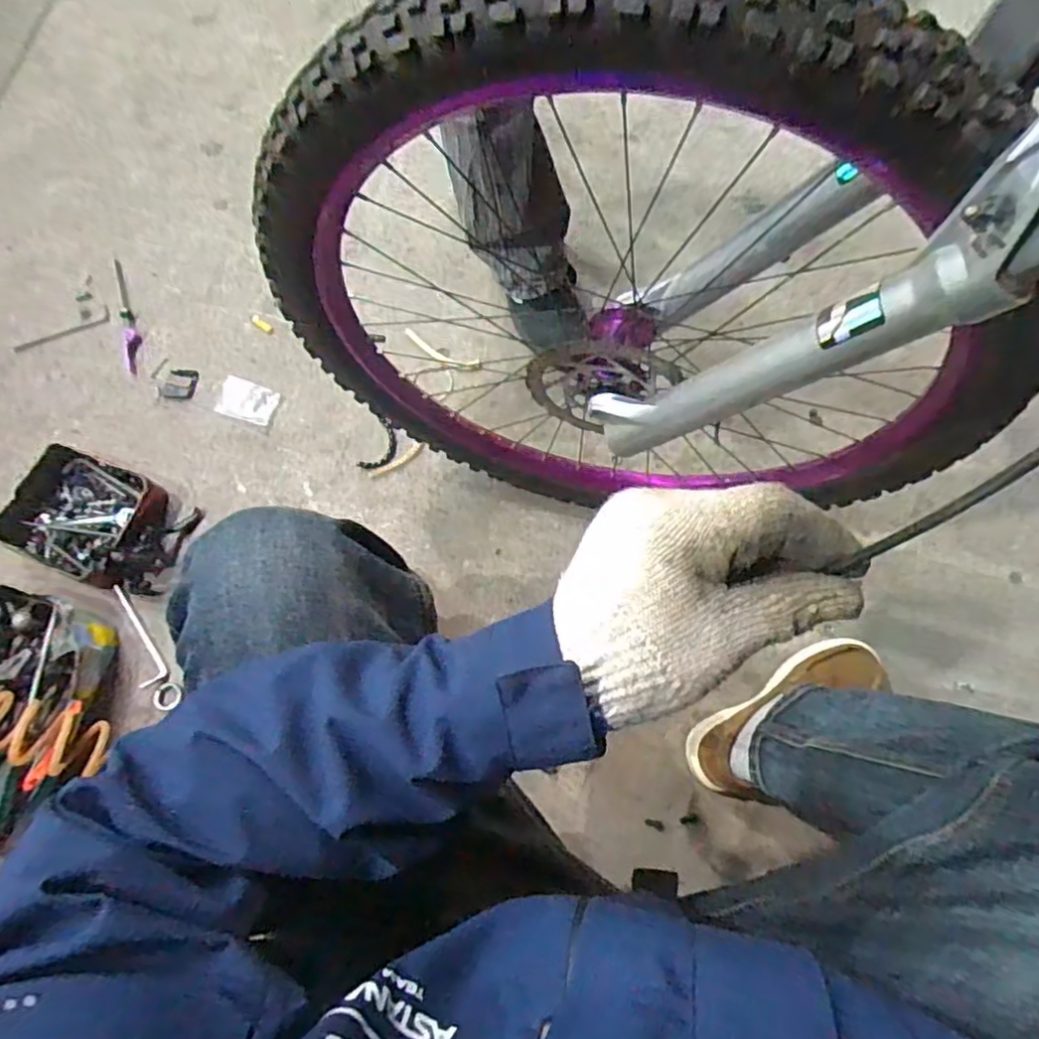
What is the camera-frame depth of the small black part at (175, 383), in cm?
93.0
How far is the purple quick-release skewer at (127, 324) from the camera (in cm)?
93.0
